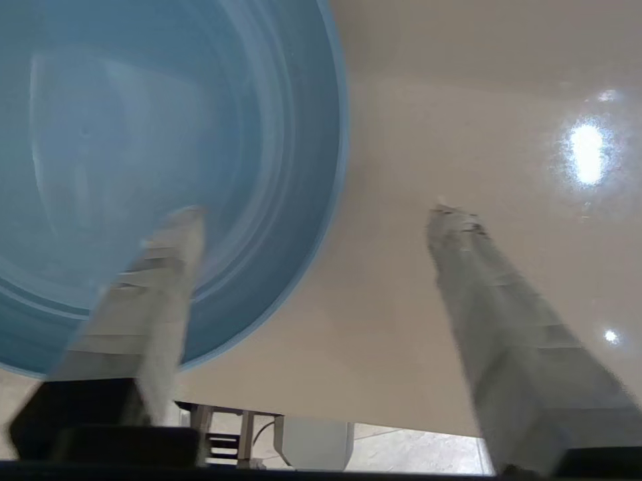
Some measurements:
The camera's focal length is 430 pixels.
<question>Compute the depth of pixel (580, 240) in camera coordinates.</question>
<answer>19.6cm or so.</answer>
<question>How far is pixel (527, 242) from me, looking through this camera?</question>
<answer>Estimated at 19.4cm.</answer>
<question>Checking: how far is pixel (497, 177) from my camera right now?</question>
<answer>Looks like 18.5cm.</answer>
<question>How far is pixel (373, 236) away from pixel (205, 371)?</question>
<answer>roughly 10.2cm</answer>
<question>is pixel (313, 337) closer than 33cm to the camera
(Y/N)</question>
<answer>Y</answer>
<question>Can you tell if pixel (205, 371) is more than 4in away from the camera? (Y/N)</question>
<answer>Y</answer>
